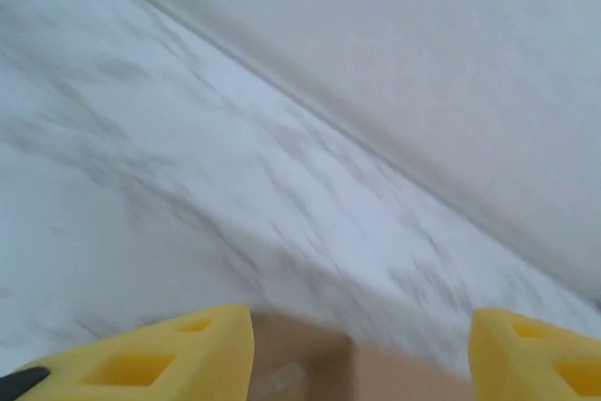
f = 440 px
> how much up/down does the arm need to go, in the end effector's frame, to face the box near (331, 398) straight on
5.2 inches down
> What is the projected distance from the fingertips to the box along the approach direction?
Approximately 3.0 inches
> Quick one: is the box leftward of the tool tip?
Yes
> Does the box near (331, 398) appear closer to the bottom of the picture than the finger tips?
Yes
